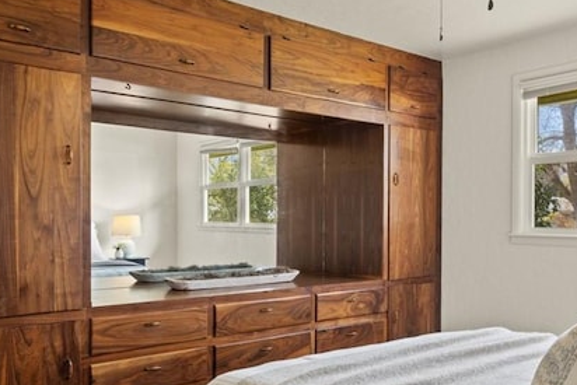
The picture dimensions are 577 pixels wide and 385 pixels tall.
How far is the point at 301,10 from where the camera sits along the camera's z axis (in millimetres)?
3275

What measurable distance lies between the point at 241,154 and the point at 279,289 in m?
0.99

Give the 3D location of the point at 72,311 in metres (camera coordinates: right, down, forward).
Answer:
(-1.00, 0.55, 2.48)

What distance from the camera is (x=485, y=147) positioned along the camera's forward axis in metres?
4.07

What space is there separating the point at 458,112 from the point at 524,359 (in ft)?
8.23

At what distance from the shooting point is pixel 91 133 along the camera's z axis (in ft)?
9.20

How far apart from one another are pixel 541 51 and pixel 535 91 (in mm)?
258

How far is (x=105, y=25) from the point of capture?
8.71 ft

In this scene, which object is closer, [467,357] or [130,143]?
[467,357]

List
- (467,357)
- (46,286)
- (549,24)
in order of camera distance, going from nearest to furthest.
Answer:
1. (467,357)
2. (46,286)
3. (549,24)

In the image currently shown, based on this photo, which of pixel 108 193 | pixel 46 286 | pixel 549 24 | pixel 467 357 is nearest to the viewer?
pixel 467 357

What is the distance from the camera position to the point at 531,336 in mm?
2378

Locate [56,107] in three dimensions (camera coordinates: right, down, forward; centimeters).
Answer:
(-106, -39, 250)

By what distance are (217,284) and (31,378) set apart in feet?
3.81

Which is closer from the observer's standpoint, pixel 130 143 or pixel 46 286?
pixel 46 286

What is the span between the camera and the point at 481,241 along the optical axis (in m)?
4.06

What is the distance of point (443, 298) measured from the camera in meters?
4.25

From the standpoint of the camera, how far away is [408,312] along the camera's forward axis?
13.2ft

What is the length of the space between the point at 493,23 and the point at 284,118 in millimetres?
1386

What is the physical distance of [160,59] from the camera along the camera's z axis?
9.33ft

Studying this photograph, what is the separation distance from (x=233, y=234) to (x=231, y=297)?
0.69 meters

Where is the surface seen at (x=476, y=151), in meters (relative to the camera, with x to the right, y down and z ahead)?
(1.34, -0.28, 4.11)
